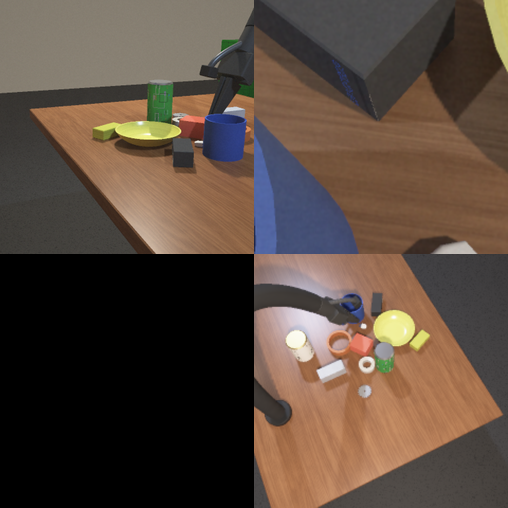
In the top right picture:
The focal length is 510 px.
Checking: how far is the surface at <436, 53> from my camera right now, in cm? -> 16.8 cm
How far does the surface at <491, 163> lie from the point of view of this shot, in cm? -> 15.6 cm
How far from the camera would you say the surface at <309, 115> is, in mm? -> 169 mm
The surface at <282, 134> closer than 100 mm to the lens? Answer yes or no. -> No
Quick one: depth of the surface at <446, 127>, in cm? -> 16.2 cm
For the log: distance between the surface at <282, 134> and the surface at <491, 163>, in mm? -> 67 mm
